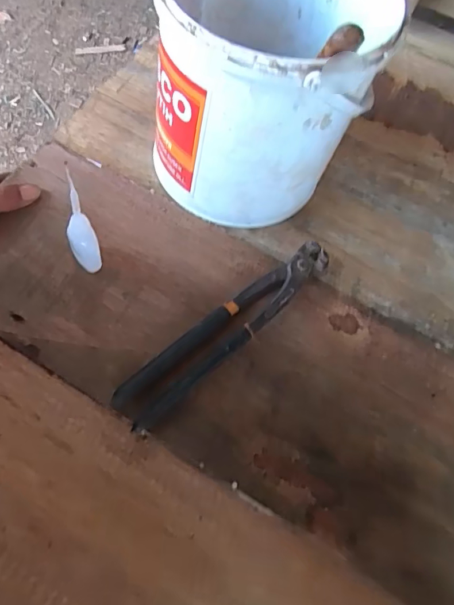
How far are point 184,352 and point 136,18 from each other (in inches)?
73.75

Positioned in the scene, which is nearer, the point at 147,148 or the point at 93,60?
the point at 147,148

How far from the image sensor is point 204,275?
0.414 m

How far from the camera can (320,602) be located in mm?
338

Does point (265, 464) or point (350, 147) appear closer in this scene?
point (265, 464)

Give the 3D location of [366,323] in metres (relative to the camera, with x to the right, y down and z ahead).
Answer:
(0.121, 0.016, 0.424)

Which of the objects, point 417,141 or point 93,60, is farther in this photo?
point 93,60

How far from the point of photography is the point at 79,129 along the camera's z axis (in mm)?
455

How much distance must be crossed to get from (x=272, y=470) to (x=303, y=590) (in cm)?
7.2

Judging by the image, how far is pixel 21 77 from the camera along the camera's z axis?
1.573m

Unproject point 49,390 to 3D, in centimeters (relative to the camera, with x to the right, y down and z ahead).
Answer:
(-13.9, 6.8, 36.0)

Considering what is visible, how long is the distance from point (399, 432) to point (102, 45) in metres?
1.850

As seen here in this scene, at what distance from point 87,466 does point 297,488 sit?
0.503 ft

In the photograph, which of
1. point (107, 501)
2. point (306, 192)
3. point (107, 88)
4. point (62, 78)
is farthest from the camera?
point (62, 78)

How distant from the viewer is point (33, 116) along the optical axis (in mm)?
1498

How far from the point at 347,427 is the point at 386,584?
98 millimetres

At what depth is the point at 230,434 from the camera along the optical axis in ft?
1.197

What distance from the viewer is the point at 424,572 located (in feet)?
1.168

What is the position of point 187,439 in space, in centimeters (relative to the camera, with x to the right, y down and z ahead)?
(-3.1, 10.0, 35.8)

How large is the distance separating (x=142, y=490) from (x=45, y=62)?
5.824 feet

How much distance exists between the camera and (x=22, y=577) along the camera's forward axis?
31.6 centimetres

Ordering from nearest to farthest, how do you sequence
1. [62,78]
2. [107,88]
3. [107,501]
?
[107,501] → [107,88] → [62,78]

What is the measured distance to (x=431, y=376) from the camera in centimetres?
41.5
